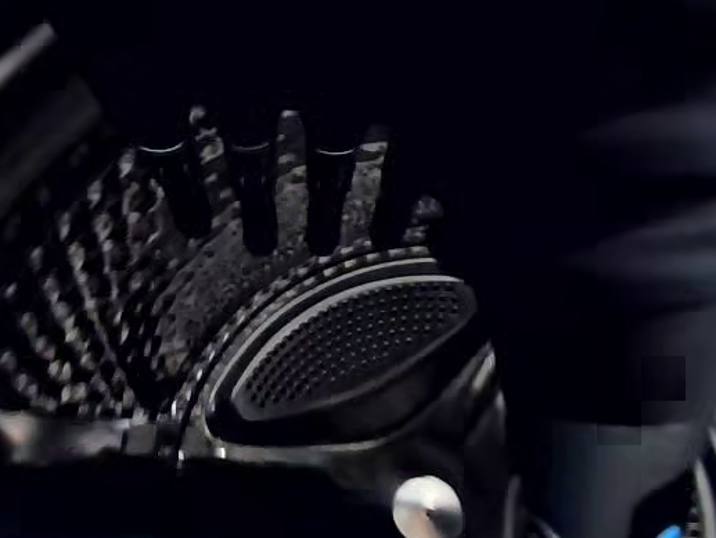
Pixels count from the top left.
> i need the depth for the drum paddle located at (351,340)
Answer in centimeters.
53.5 cm
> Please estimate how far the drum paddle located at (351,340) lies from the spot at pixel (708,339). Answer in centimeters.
46.9 cm
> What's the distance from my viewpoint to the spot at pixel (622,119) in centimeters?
5.5 cm
